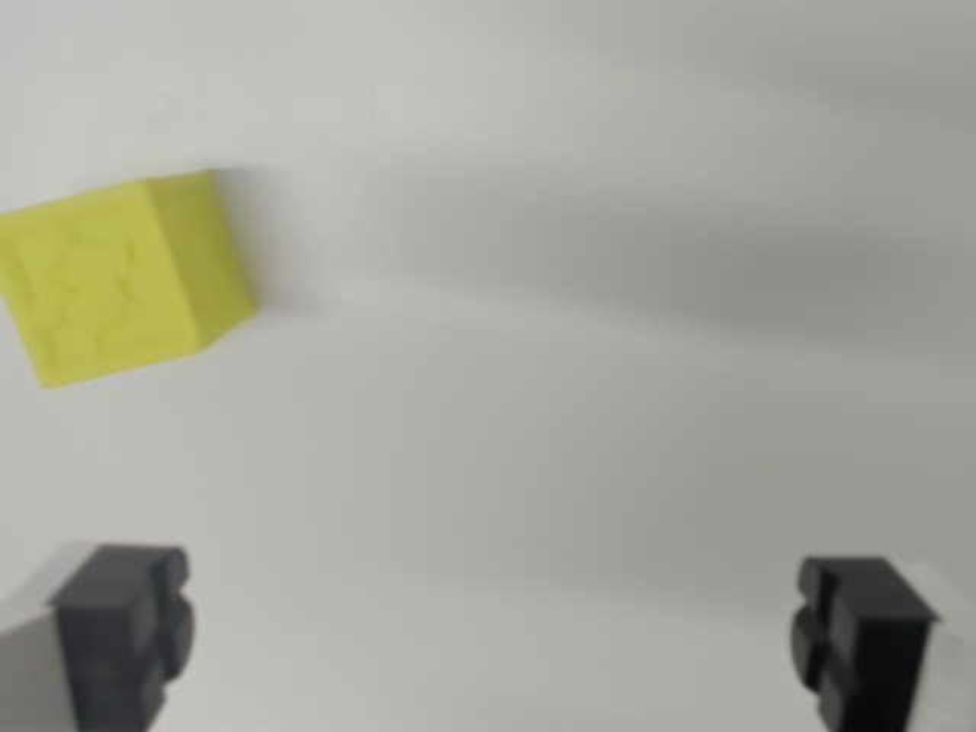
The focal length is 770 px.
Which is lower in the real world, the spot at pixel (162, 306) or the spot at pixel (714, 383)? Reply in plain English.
Of the spot at pixel (162, 306) and the spot at pixel (714, 383), the spot at pixel (714, 383) is lower.

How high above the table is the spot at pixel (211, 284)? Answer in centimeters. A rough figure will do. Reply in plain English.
Relative to the table, the height of the spot at pixel (211, 284) is 3 cm.

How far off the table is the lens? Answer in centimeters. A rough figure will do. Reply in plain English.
The lens's height over the table is 28 cm.

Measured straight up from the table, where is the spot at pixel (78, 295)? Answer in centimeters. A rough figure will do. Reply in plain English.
The spot at pixel (78, 295) is 5 cm above the table.

